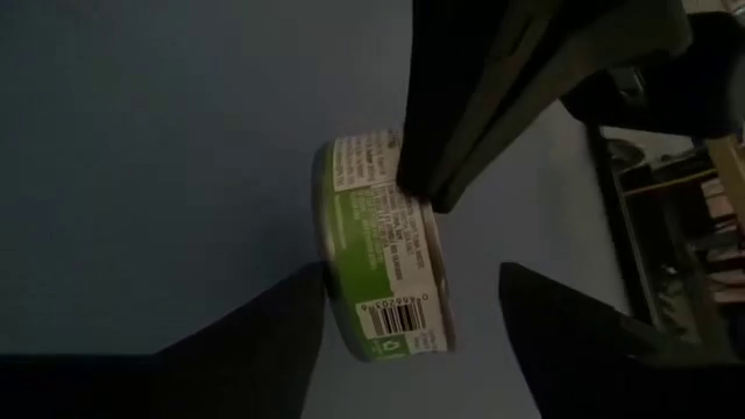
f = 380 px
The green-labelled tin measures 0.031 m across.
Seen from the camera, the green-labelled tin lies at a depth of 0.100 m.
